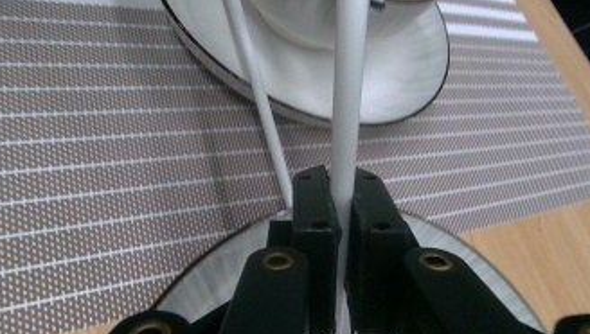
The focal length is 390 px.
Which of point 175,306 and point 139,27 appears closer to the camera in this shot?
point 175,306

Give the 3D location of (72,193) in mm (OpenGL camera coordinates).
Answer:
(-88, -10, -153)

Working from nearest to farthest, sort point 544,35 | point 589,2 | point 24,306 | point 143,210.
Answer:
1. point 24,306
2. point 143,210
3. point 544,35
4. point 589,2

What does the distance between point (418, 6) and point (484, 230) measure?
0.444 ft

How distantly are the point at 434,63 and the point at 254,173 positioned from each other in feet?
0.432

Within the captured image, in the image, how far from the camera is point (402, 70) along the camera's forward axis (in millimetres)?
244

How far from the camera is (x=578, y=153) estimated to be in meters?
0.307

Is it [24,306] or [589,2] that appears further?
[589,2]

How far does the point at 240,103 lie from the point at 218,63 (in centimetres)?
3.7

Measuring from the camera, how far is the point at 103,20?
0.638ft

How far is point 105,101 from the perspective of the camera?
0.176 m

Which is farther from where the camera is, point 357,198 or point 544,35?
point 544,35

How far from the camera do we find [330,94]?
22.0 cm

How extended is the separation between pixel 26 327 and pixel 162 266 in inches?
1.88

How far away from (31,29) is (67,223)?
95 millimetres

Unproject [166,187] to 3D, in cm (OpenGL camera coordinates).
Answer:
(-5.5, -0.9, -16.8)

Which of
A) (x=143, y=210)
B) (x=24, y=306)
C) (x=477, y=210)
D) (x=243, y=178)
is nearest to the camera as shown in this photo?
(x=24, y=306)

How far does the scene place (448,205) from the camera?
8.97 inches

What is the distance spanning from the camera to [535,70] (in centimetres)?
33.9

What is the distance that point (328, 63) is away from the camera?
0.755ft

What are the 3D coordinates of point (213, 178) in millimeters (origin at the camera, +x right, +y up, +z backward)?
(-37, -5, -178)

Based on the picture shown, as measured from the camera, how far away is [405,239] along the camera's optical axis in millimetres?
74

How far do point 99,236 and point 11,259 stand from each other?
0.095ft
